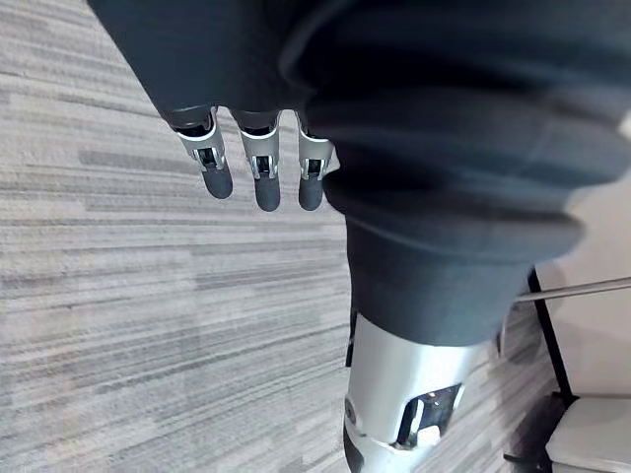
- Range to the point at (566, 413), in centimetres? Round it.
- Close to 111 cm.
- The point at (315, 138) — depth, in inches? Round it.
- Depth: 5 in.
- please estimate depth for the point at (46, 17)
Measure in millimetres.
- Its depth is about 551 mm.
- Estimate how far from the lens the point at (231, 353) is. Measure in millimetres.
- Estimated at 629 mm.
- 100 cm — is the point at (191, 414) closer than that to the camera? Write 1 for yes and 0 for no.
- 1
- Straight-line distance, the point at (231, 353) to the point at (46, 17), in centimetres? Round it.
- That's roughly 74 cm.
